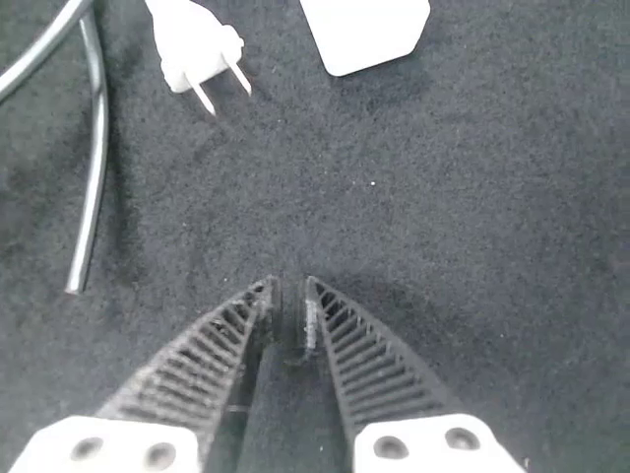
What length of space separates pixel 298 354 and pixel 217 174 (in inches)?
2.34

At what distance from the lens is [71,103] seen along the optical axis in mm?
136

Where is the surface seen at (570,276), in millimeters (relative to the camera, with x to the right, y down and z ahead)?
(81, 14, 140)

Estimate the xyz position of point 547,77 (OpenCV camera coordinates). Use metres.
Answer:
(0.076, -0.049, 0.144)

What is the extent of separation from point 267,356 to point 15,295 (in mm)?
76

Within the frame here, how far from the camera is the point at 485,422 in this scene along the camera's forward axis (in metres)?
0.136

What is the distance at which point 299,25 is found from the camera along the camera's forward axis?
0.141m

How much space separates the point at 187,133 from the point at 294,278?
0.055m

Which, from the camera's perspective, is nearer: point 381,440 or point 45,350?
point 381,440

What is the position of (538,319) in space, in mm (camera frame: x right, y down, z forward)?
(71, 28, 139)

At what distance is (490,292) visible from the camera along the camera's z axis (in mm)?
139

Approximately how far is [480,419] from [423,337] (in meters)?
0.030

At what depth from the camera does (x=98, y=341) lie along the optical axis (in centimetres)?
13.2

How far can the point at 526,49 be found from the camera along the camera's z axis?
0.473 feet

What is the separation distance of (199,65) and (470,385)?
0.407ft

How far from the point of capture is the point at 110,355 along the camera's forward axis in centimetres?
13.2

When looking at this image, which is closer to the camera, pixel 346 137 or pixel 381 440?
pixel 381 440

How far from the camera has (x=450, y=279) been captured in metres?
0.138

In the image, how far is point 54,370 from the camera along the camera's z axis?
0.430ft

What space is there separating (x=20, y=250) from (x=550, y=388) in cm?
16.5

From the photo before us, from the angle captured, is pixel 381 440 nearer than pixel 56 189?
Yes
